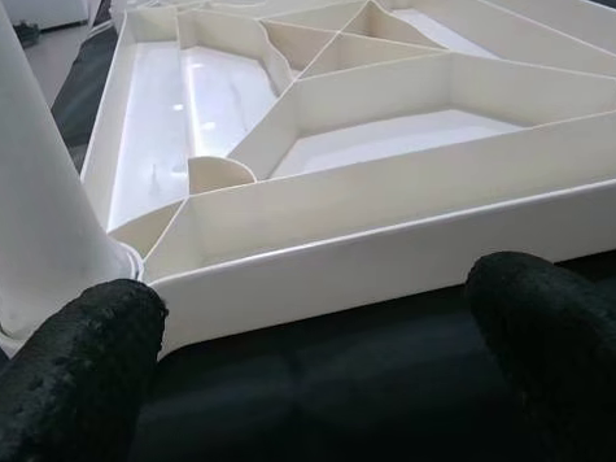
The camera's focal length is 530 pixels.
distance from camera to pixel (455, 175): 8.2 in.
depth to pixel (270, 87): 14.6 in.
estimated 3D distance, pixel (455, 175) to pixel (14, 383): 7.0 in.
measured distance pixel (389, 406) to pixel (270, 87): 10.2 in.
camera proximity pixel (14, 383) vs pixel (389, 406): Pixel (14, 383).
